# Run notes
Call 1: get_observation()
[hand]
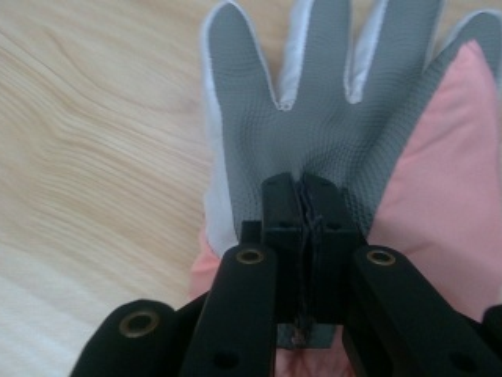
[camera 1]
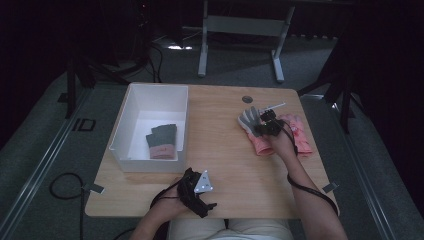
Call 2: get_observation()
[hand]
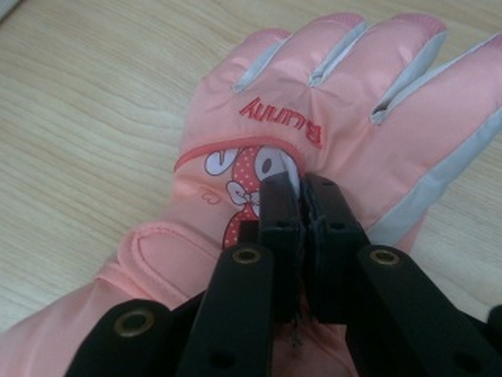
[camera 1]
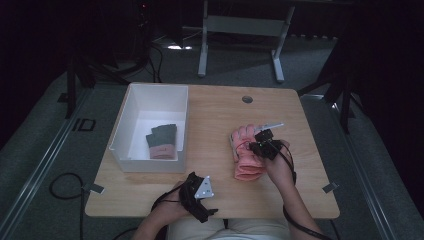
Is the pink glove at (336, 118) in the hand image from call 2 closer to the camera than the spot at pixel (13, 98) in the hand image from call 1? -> Yes
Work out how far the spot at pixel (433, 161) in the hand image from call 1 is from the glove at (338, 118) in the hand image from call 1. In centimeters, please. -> 4.6 cm
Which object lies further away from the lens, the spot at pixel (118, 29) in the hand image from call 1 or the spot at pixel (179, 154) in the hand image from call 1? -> The spot at pixel (118, 29) in the hand image from call 1
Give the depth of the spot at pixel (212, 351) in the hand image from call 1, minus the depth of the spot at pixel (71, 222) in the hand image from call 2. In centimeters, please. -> -13.1 cm
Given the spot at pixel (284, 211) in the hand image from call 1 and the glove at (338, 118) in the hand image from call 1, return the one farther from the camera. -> The glove at (338, 118) in the hand image from call 1
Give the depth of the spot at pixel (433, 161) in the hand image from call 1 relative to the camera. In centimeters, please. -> 13.7 cm
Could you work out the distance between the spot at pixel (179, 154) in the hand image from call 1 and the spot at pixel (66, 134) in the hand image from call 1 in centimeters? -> 5.7 cm
